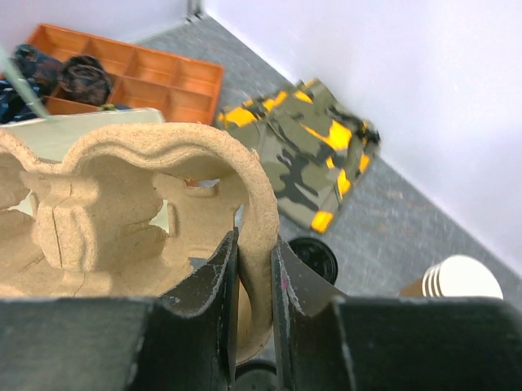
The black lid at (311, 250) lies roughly 34.4 centimeters from the fingertips.
